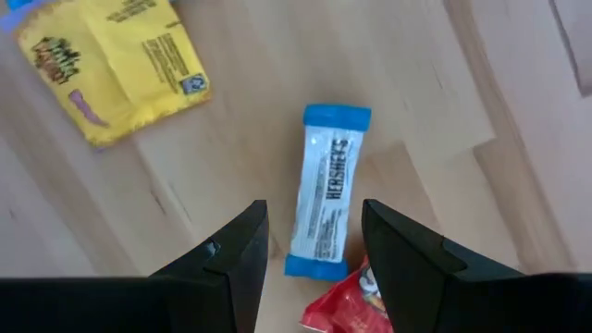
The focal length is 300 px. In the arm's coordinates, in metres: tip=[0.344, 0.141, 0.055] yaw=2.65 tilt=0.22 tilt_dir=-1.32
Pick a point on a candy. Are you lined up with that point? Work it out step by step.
Candy: at (328, 191)
Going straight down, the gripper lands at: (328, 185)
Offset right in the image ≈ 0.000 m
Offset up in the image ≈ -0.004 m
Image right, in the arm's axes = (cos(yaw), sin(yaw)) = (cos(2.65), sin(2.65)) = (-0.882, 0.472)
Image up, in the arm's axes = (-sin(yaw), cos(yaw)) = (-0.472, -0.882)
Move = offset right × image right + offset up × image up = 0.000 × (-0.882, 0.472) + (-0.004) × (-0.472, -0.882) = (0.002, 0.004) m
New position = tip + move = (0.344, 0.141) + (0.002, 0.004) = (0.346, 0.145) m
Length of the move = √(0.002² + 0.004²) = 0.004 m
Lined up (within 0.02 m)? 0.004 < 0.02, so yes
